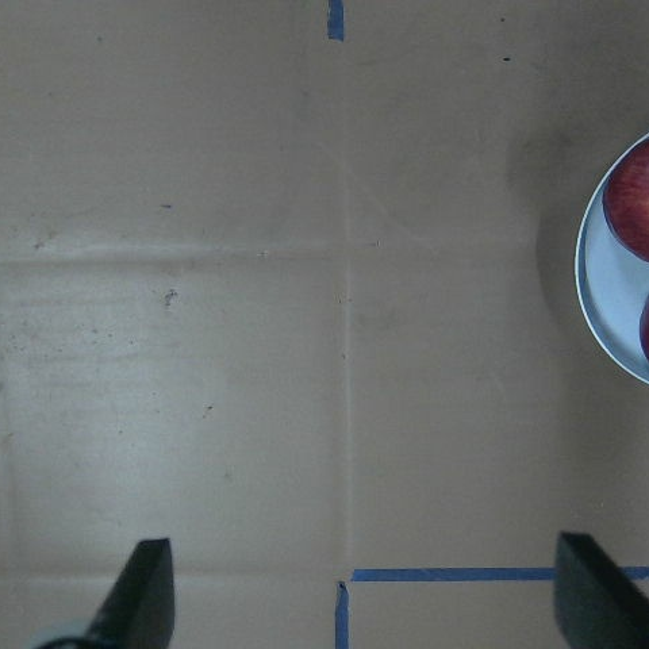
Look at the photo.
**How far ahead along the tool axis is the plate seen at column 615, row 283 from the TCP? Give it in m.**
approx. 0.253 metres

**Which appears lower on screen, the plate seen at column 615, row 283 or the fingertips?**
the fingertips

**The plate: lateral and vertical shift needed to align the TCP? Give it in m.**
0.180 metres right; 0.060 metres up

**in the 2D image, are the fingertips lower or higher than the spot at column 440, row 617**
higher

